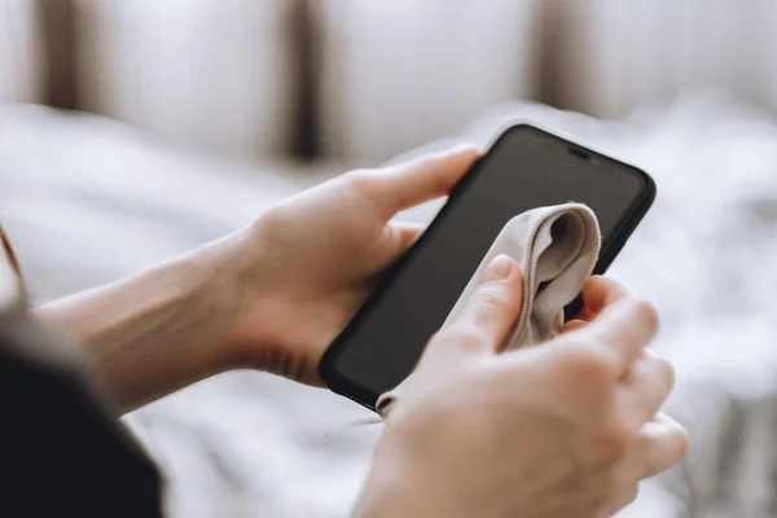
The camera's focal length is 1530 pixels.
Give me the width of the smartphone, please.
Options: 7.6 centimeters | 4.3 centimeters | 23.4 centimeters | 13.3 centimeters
7.6 centimeters
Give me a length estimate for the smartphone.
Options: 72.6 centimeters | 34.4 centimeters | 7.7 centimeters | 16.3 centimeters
16.3 centimeters
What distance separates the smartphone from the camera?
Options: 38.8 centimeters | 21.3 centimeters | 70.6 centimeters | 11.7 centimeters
70.6 centimeters
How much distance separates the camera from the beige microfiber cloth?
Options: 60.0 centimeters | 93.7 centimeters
60.0 centimeters
